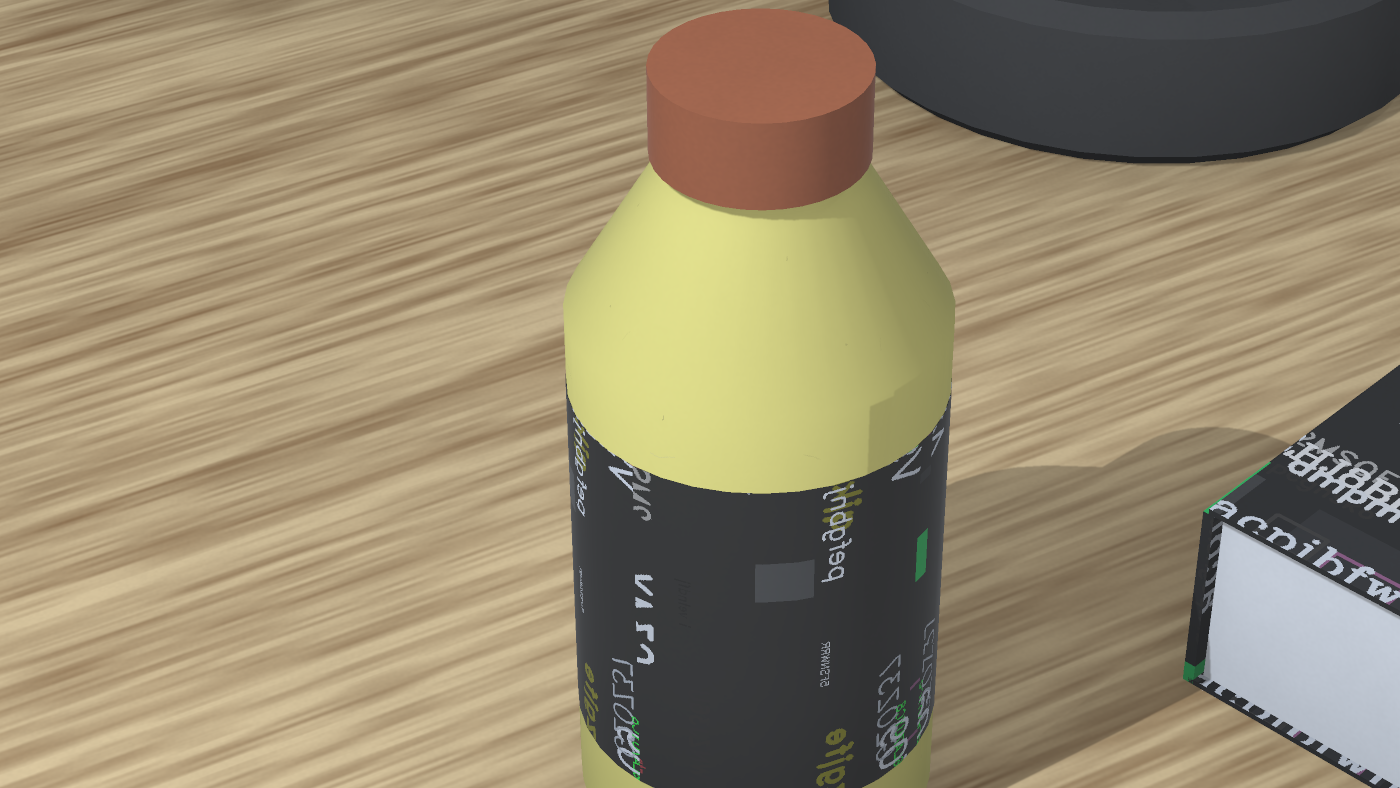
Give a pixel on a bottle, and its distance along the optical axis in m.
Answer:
(758, 431), 0.383 m

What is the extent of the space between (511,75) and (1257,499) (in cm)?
23.2

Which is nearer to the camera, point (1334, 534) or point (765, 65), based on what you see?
point (765, 65)

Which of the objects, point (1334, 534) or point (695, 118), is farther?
point (1334, 534)

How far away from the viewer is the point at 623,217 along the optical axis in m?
0.394

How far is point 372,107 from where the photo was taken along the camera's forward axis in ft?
2.014

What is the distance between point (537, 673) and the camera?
0.470 meters

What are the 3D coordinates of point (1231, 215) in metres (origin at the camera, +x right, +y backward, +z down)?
(0.105, -0.578, -0.035)

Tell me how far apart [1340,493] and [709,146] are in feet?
0.435

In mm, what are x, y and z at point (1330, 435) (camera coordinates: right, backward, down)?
(100, -462, 7)

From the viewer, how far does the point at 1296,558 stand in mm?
438

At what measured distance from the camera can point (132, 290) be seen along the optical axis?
559 mm

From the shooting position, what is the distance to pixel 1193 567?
1.611 ft

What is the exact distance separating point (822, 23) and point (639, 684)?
98mm

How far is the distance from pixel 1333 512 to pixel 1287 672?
27 millimetres

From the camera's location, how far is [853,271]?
0.383m

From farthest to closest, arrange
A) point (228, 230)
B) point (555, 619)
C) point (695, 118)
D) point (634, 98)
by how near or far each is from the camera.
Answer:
1. point (634, 98)
2. point (228, 230)
3. point (555, 619)
4. point (695, 118)

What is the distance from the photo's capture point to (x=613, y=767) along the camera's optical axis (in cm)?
43.3
